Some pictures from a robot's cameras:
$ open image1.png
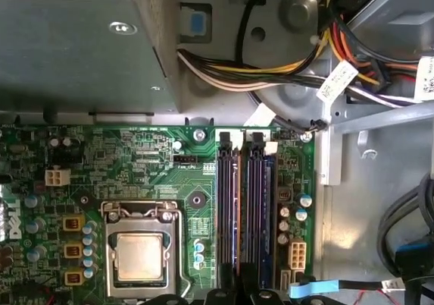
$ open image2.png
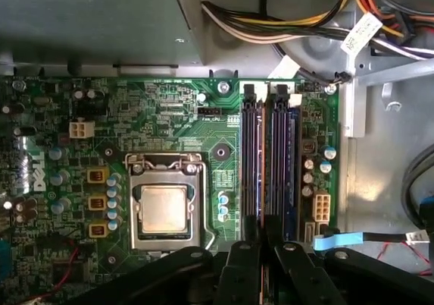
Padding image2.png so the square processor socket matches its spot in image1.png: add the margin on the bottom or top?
top
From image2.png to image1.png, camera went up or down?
up
